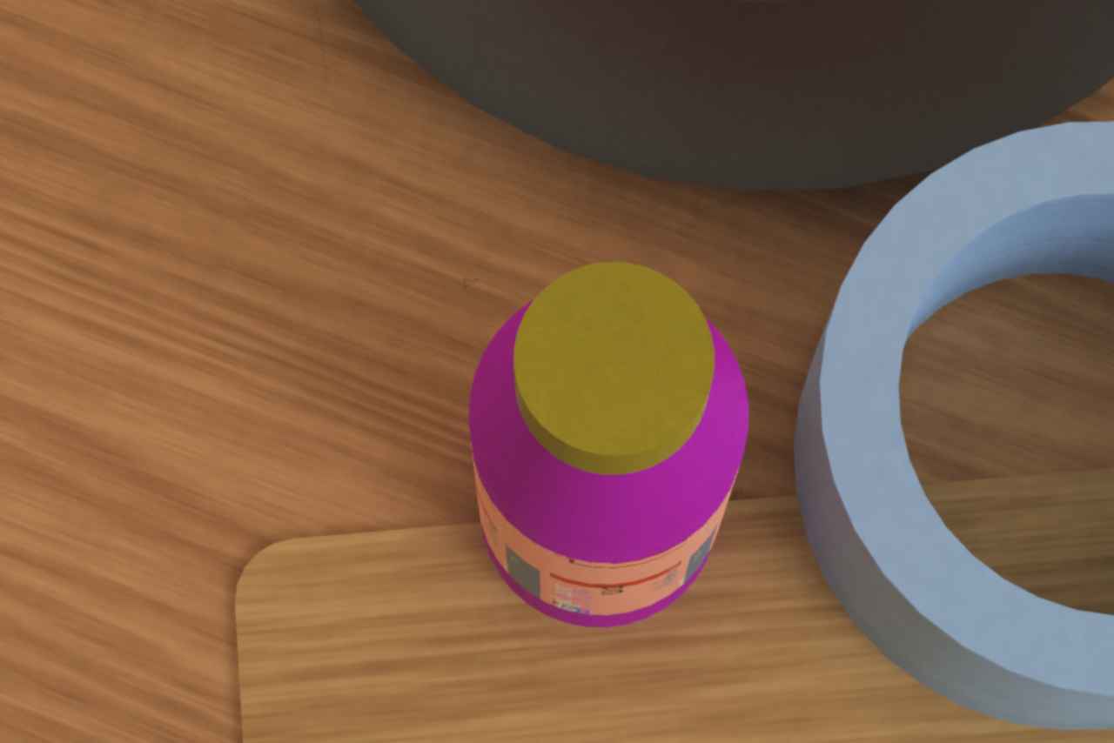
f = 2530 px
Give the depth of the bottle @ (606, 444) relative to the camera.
0.374 m.
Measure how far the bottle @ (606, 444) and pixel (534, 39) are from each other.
0.145 m.
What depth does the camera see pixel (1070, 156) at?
0.452 m.
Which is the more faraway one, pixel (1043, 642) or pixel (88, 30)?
Pixel (88, 30).
